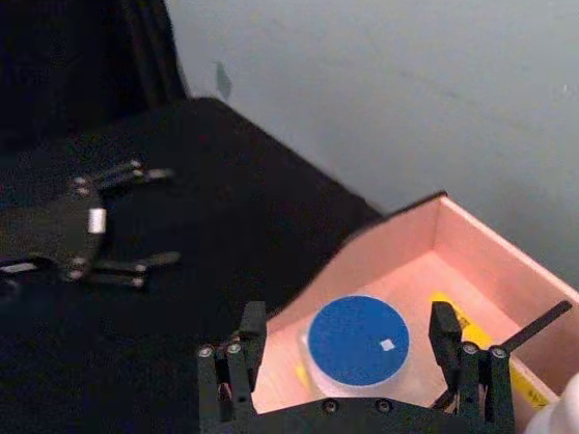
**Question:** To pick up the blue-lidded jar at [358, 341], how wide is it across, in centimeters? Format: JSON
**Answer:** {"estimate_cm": 5.1}

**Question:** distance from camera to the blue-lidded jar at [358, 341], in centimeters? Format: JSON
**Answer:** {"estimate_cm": 20.5}

